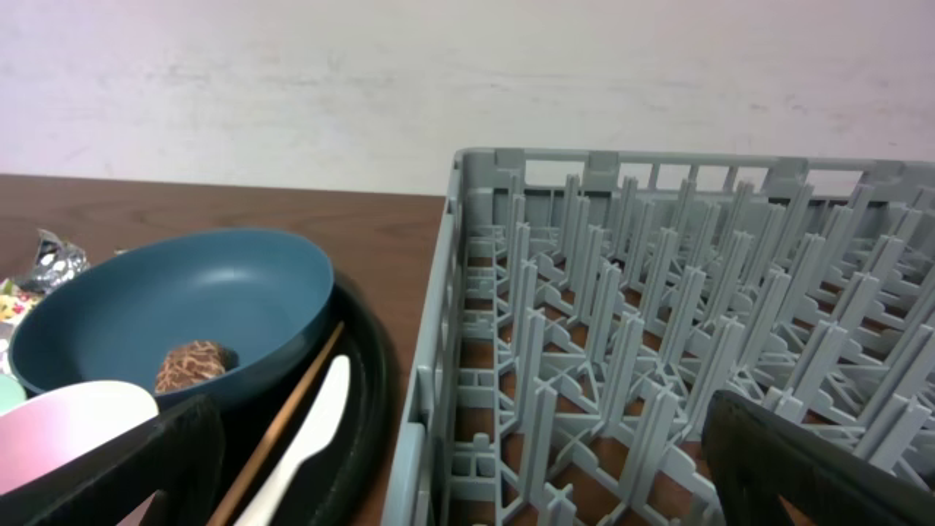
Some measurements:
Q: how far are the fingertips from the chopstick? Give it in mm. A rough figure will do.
223
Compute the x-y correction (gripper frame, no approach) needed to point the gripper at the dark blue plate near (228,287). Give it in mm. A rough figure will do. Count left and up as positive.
(206, -120)
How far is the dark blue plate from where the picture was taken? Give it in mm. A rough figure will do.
411
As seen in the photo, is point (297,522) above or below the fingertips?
below
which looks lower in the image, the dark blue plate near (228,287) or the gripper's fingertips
the gripper's fingertips
